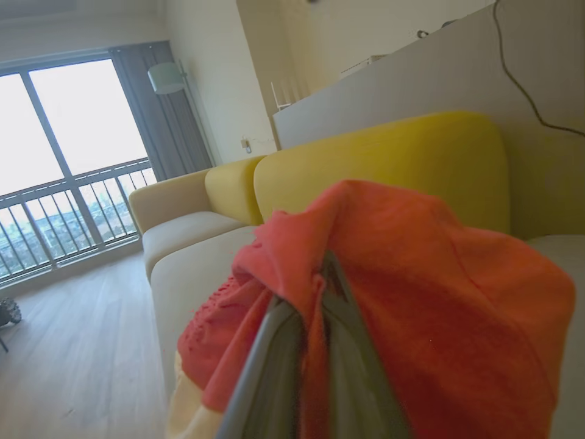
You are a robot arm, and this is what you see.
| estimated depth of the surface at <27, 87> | 275 centimeters. |
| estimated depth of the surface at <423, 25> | 100 centimeters. |
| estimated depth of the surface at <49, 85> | 282 centimeters. |
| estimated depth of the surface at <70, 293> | 243 centimeters. |
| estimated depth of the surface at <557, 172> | 64 centimeters. |
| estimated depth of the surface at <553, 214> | 67 centimeters. |
